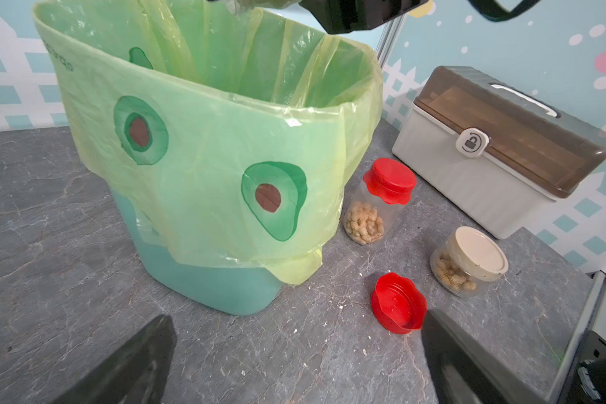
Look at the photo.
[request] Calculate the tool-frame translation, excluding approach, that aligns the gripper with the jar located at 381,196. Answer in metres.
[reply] To line the gripper up with the jar located at 381,196 in its own frame, it should move 0.122 metres right and 0.076 metres down.
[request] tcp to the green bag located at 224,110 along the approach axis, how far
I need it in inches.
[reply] 2.2 inches more.
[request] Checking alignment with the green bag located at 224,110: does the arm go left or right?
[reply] Hmm, left.
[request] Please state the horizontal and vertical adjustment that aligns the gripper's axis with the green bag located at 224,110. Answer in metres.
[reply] It's 0.033 metres left and 0.067 metres up in the gripper's frame.
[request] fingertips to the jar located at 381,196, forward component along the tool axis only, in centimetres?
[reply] That'd be 24.6 centimetres.
